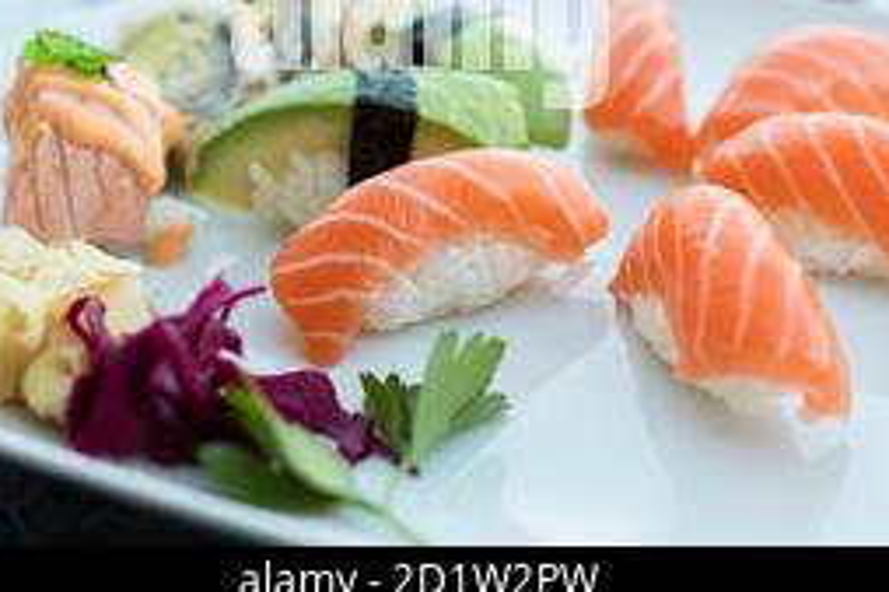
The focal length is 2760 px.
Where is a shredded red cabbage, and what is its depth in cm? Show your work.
Pixel: (187, 387)
Edge pixels: (82, 373), (372, 425)
Span in pixels = √((372 - 82)² + (425 - 373)²) = 295 px
Actual span ≈ 4.9 cm
Depth = focal length × actual span / span in pixels = 2760 × 4.9 / 295 = 45.8 cm
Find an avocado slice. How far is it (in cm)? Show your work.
Pixel: (334, 120)
Edge pixels: (197, 152), (516, 99)
Span in pixels = √((516 - 197)² + (152 - 99)²) = 323 px
Actual span ≈ 6.4 cm
Depth = focal length × actual span / span in pixels = 2760 × 6.4 / 323 = 54.7 cm
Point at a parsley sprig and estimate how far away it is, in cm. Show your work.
Pixel: (393, 418)
Edge pixels: (215, 485), (495, 376)
Span in pixels = √((495 - 215)² + (485 - 376)²) = 300 px
Actual span ≈ 5.0 cm
Depth = focal length × actual span / span in pixels = 2760 × 5.0 / 300 = 46.0 cm
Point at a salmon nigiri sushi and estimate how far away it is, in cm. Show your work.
Pixel: (432, 243)
Edge pixels: (278, 299), (589, 190)
Span in pixels = √((589 - 278)² + (299 - 190)²) = 330 px
Actual span ≈ 6.1 cm
Depth = focal length × actual span / span in pixels = 2760 × 6.1 / 330 = 51.0 cm
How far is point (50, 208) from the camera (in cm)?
53.0
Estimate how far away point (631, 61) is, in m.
0.585
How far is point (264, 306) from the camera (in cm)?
51.9
